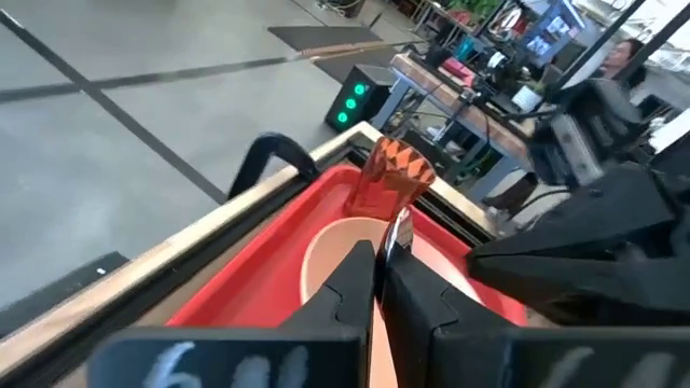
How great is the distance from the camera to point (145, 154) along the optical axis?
1552mm

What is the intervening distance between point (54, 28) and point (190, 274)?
7.681 feet

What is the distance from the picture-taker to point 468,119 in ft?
4.823

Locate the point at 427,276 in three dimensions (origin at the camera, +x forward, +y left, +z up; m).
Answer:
(0.079, -0.018, -0.018)

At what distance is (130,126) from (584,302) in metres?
1.899

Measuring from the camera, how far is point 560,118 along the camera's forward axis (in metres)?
0.194

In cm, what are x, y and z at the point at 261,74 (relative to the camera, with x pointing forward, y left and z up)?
(269.5, 66.5, 94.4)

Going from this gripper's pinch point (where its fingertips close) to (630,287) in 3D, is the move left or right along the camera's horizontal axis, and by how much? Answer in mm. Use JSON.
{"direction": "right", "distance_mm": 95}

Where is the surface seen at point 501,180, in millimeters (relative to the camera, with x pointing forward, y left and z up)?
(1590, -705, 75)

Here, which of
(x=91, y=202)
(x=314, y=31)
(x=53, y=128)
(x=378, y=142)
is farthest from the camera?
(x=314, y=31)

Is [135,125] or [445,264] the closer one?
[445,264]

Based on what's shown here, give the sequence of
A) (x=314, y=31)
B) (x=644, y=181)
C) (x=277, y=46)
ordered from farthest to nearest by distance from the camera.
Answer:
(x=314, y=31)
(x=277, y=46)
(x=644, y=181)

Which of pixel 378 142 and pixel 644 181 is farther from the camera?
pixel 378 142

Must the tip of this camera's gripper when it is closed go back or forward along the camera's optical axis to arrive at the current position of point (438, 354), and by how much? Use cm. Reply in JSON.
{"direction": "back", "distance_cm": 5.2}

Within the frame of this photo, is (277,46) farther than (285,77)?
Yes

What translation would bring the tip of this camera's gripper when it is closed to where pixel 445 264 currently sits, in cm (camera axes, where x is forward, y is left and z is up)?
(35.5, -12.1, -7.1)

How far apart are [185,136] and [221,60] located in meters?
1.045

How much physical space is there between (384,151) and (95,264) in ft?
3.690

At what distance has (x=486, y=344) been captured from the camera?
42 mm

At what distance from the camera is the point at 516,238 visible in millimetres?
140

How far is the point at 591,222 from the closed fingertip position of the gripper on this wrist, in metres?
0.098

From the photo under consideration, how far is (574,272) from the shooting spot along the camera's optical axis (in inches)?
5.19

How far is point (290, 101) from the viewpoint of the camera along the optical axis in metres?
2.597

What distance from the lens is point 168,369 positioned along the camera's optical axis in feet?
0.117

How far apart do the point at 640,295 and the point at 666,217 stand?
1.36 inches

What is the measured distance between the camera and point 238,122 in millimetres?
2095

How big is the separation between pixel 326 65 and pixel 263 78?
0.985 metres
